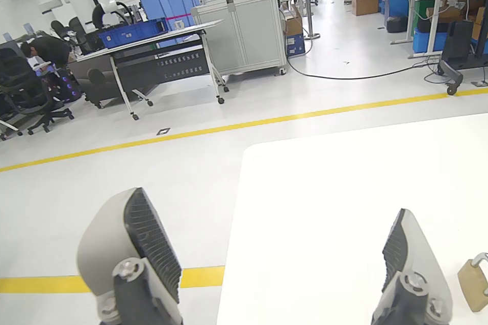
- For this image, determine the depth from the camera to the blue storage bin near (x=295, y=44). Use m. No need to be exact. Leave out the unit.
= 3.62
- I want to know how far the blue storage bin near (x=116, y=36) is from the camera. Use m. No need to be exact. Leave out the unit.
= 2.29
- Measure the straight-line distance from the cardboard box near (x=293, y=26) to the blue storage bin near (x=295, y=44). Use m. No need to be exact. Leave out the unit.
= 0.23
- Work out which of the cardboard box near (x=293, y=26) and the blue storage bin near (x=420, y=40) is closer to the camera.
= blue storage bin
